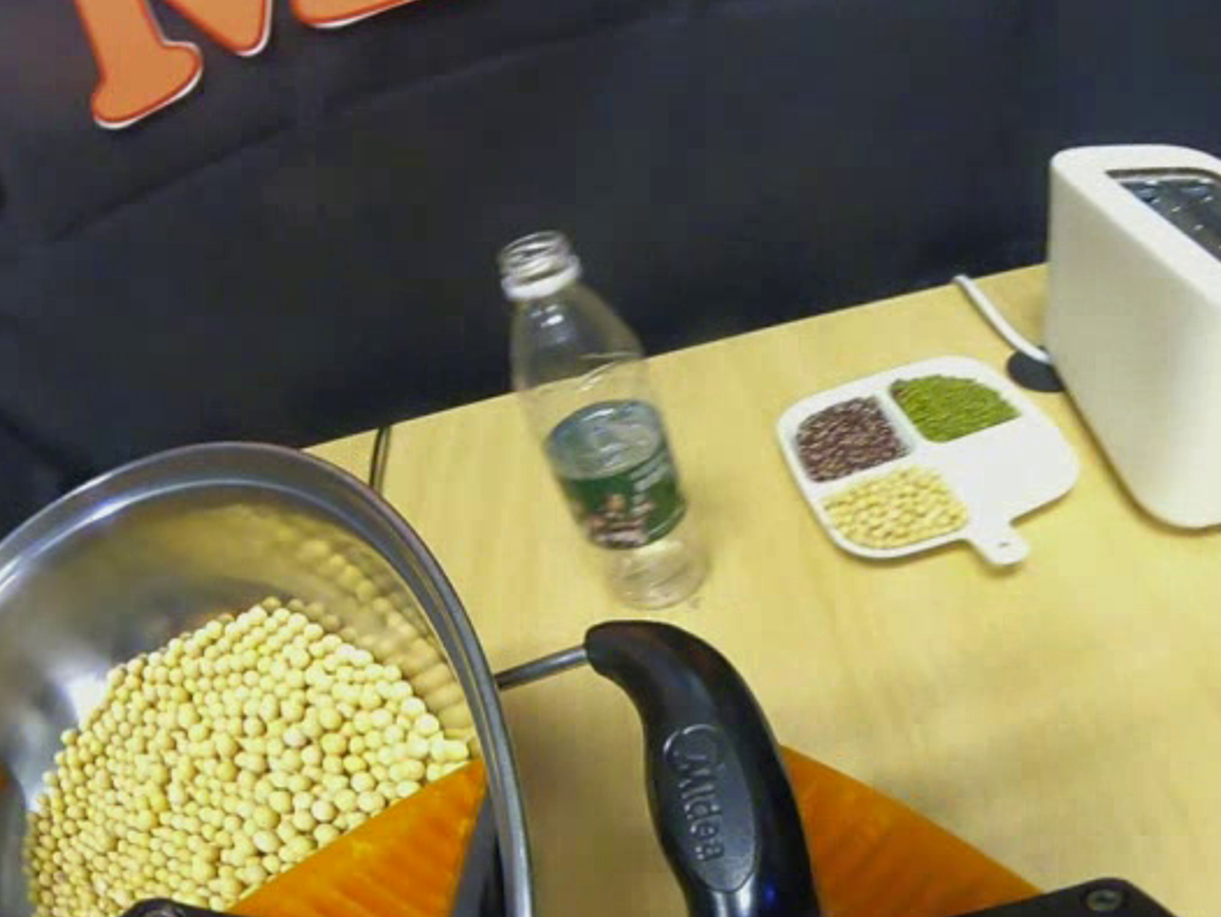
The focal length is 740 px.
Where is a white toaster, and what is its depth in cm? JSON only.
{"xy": [1217, 300], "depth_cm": 23.5}
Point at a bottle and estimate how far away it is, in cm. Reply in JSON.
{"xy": [576, 354], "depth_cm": 30.5}
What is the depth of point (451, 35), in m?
0.484
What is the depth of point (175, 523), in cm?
20.6
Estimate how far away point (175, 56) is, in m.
0.446
